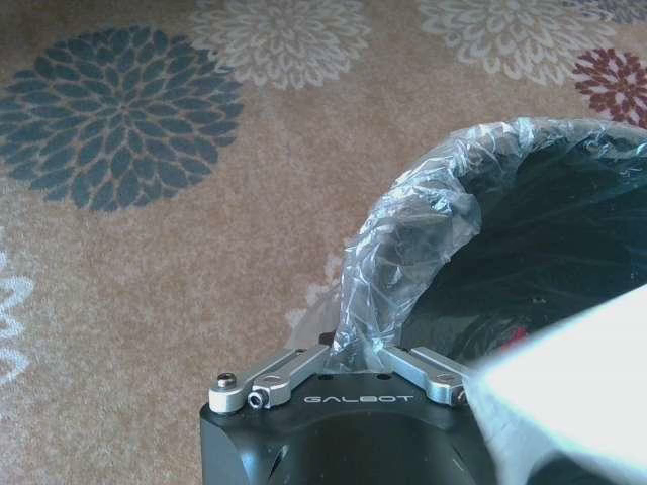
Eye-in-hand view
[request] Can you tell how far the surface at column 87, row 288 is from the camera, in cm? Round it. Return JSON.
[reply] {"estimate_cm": 51}
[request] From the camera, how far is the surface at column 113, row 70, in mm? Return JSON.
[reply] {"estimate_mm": 661}
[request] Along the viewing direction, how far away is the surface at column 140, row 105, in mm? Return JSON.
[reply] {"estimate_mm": 637}
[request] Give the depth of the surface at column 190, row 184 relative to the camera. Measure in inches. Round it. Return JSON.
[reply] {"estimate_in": 23}
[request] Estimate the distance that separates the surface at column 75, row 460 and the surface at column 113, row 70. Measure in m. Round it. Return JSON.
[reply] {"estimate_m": 0.58}
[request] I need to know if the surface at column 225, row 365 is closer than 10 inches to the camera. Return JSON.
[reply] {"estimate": false}
